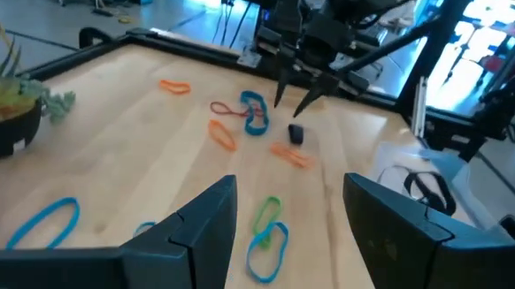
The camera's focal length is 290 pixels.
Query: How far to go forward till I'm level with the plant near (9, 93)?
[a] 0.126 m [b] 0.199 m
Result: b
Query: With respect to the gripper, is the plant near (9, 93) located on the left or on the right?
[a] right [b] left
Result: b
